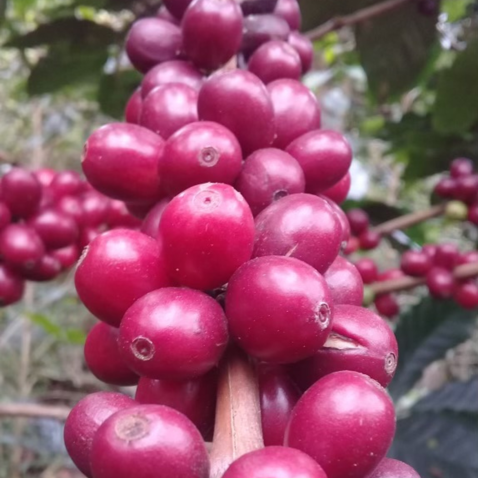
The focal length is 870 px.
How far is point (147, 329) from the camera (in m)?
0.12
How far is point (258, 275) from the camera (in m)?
0.12
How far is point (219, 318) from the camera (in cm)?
12.4
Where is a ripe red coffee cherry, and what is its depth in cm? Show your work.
Location: (173, 334)
Edge pixels: (119, 342), (226, 325)
Size in the image = sqrt((226 - 119)**2 + (342 - 325)**2) = 108 px
Physical size ~ 1.5 cm
Distance from the camera = focal length * physical size / size in the image = 870 * 1.5 / 108 = 12.1 cm
